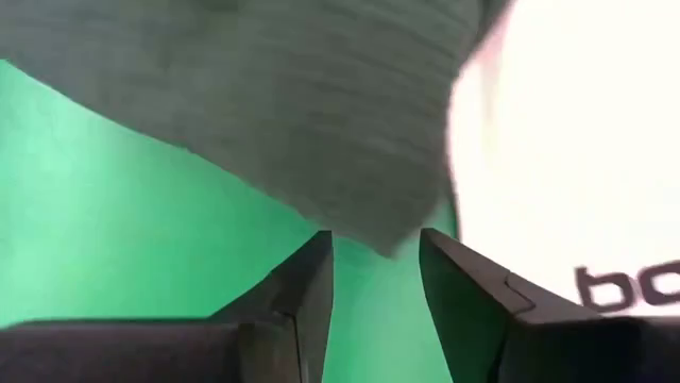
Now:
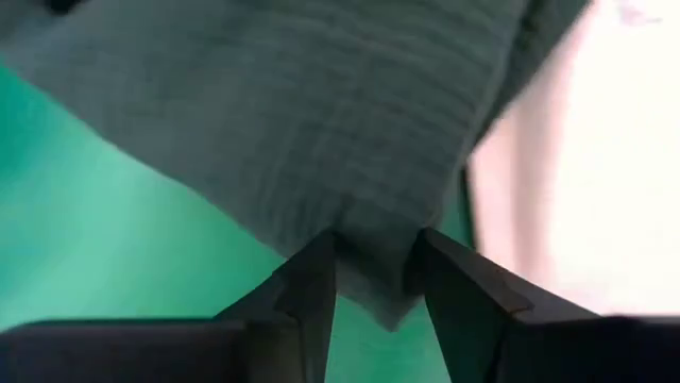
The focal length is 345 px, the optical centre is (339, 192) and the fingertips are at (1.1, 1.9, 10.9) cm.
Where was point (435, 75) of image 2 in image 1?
[420, 34]
